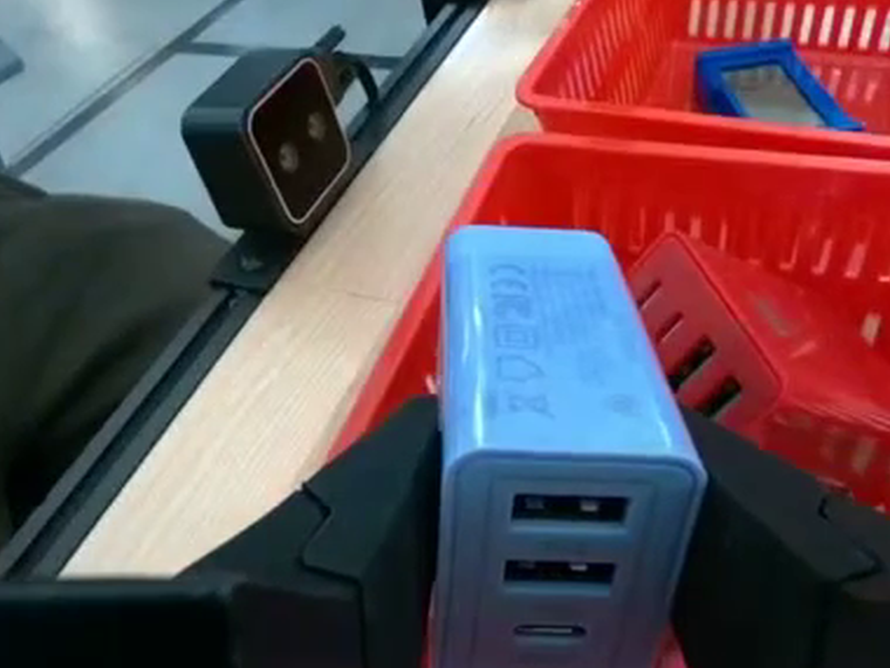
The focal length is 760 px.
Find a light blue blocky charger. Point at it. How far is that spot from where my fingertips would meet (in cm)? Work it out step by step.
Where the fingertips would meet: at (536, 424), depth ≈ 10.9 cm
Light blue blocky charger: at (560, 453), depth ≈ 7.6 cm
Forward = object depth - fingertip depth = 7.6 - 10.9 = -3.3 cm
Right of the fingertips ≈ -0.1 cm
Down from the fingertips ≈ -0.3 cm
Total distance = √(forward² + right² + down²) = √((-3.3)² + (-0.1)² + (-0.3)²) = 3.3 cm
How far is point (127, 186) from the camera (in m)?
1.749
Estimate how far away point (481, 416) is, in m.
0.079
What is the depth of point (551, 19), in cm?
34.7
